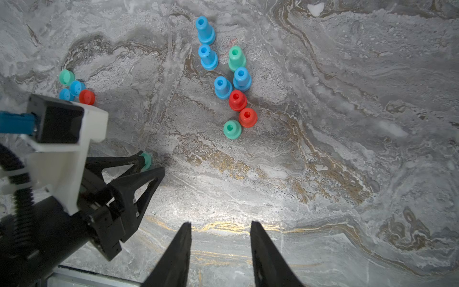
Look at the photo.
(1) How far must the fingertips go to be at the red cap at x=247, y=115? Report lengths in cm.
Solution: 14.6 centimetres
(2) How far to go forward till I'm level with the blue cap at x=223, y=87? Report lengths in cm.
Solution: 15.5 centimetres
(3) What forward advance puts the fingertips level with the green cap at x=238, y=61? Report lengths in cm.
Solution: 17.3 centimetres
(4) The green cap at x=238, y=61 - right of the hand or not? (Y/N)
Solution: Y
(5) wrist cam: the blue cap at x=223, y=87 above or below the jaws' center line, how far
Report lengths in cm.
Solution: up 5.2 centimetres
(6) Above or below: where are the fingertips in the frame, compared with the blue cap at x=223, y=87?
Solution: below
